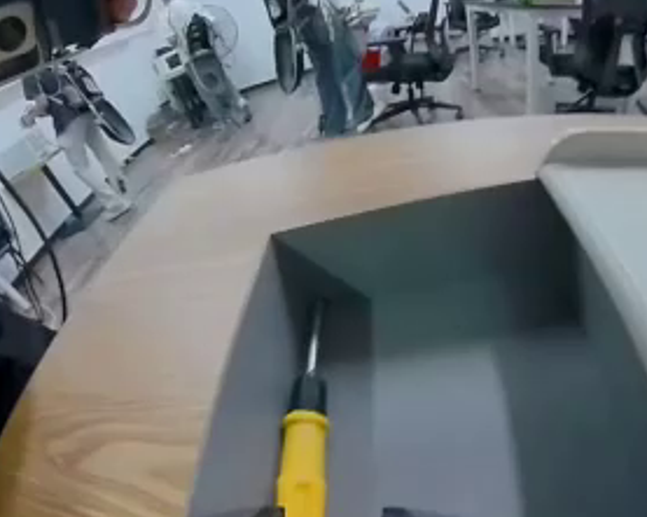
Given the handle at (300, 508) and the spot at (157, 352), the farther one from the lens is the spot at (157, 352).
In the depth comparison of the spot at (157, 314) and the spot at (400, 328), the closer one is the spot at (400, 328).
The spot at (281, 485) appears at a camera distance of 0.110 m.
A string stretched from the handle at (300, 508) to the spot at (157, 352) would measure 0.157 m.
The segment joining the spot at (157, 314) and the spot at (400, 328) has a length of 0.182 m.
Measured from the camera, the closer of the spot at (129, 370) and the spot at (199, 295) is the spot at (129, 370).
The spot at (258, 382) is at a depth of 0.126 m.
